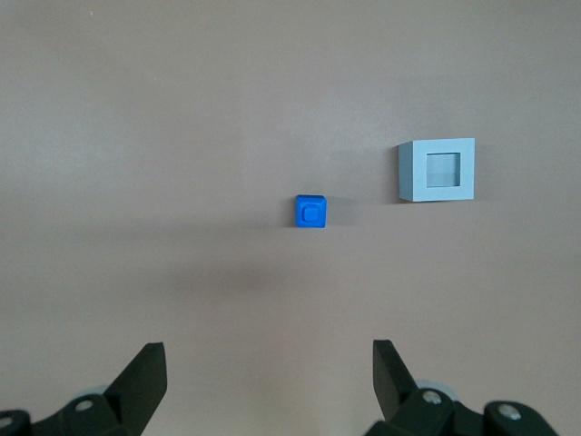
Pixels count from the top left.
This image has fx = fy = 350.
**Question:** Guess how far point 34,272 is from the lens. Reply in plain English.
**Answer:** 63.4 cm or so.

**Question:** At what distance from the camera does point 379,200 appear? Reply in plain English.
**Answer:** Roughly 60.3 cm from the viewpoint.

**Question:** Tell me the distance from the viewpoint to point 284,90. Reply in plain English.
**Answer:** Depth: 58.3 cm.

